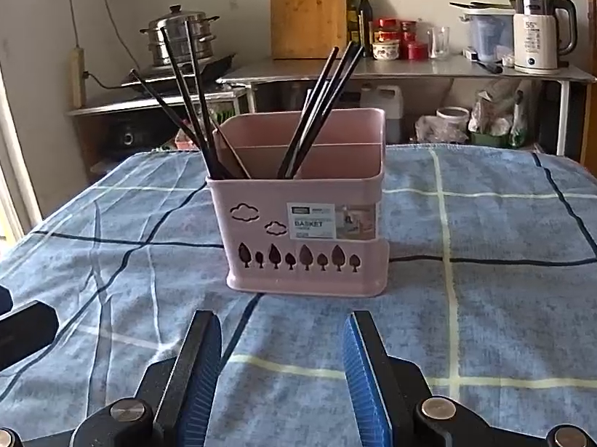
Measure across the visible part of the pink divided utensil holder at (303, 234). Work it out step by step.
Physical span: about 13.8 cm
Edges: (215, 207), (379, 202)
Span in pixels = sqrt((379 - 215)^2 + (207 - 202)^2) = 164 px
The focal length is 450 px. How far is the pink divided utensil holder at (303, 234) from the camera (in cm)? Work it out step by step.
Depth = focal length * physical span / span in pixels = 450 * 13.8 / 164 = 37.9 cm
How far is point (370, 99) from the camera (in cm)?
162.3
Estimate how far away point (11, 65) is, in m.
1.30
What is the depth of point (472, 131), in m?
1.53
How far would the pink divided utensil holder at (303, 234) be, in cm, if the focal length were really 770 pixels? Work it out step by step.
Depth = focal length * physical span / span in pixels = 770 * 13.8 / 164 = 64.8 cm
